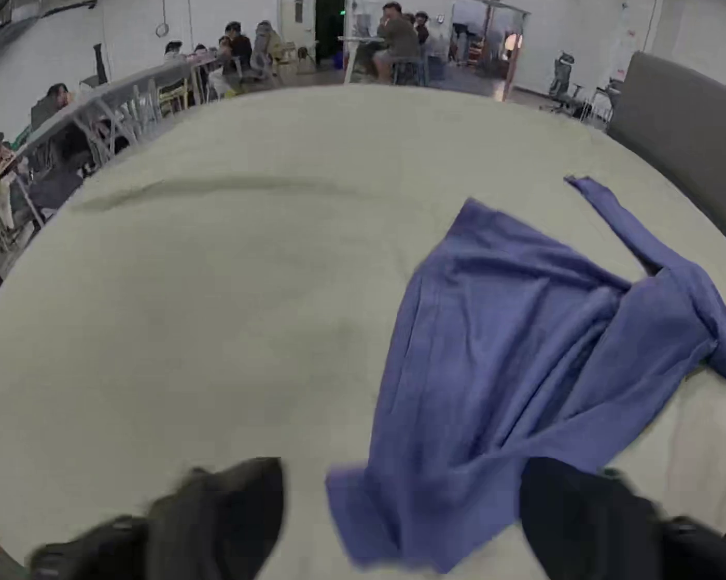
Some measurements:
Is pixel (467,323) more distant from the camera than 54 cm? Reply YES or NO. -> NO.
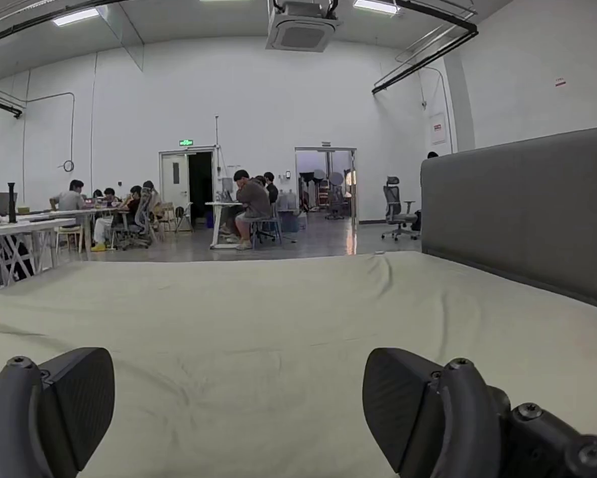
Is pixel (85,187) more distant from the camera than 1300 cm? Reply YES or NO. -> NO.
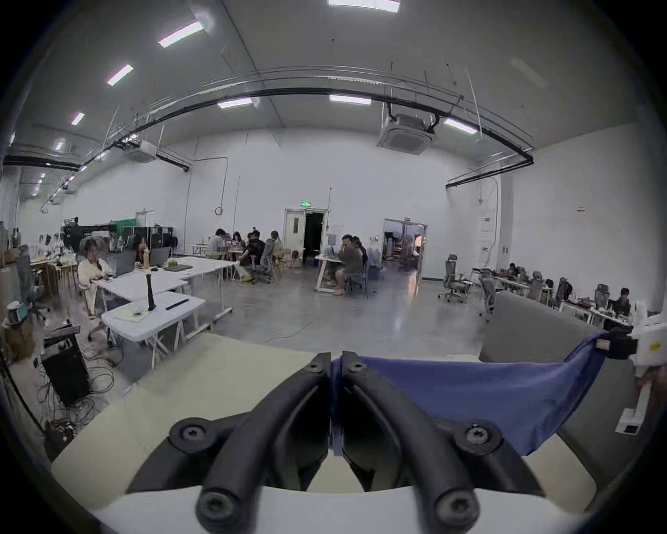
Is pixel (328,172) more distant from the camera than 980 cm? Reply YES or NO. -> NO.
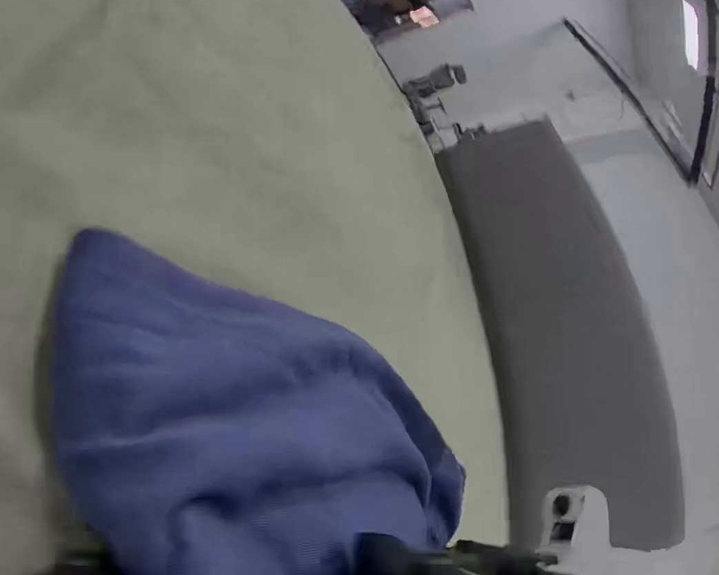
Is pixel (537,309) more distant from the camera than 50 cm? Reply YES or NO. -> YES.
